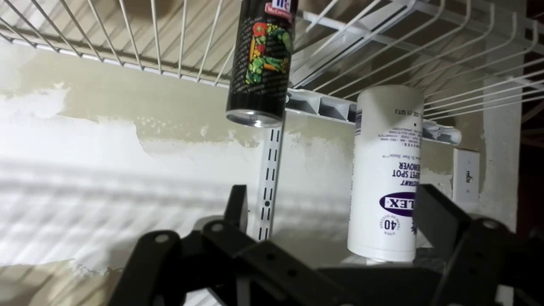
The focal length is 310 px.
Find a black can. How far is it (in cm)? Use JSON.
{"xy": [261, 64], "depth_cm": 19.9}
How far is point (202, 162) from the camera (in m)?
0.48
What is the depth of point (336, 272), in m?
0.09
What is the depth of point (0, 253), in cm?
39.6
